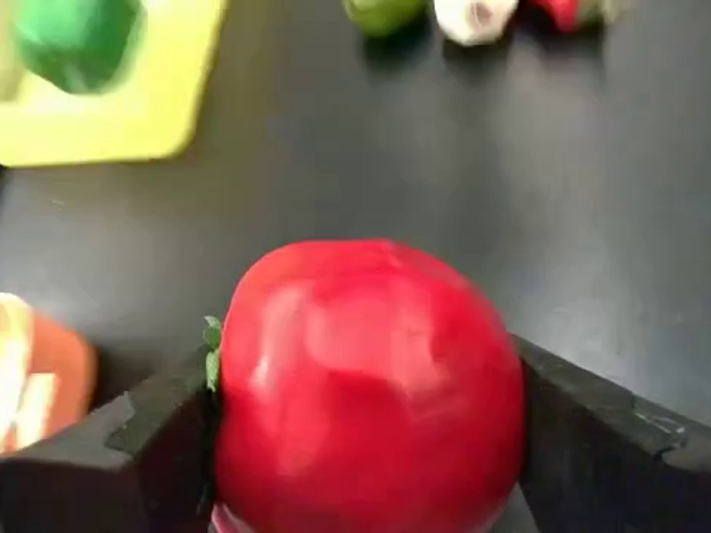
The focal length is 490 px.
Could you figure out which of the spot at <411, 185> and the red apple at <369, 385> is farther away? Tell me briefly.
The spot at <411, 185> lies farther out.
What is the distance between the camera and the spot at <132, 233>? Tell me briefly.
Roughly 0.292 metres from the viewpoint.
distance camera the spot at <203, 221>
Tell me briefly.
0.282 metres.
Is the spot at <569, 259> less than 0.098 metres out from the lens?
No
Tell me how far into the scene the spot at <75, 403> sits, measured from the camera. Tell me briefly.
Looks like 0.240 metres.
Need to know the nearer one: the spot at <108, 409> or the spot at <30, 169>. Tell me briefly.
It looks like the spot at <108, 409> is nearer.
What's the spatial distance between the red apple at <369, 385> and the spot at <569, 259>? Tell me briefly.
roughly 0.180 metres
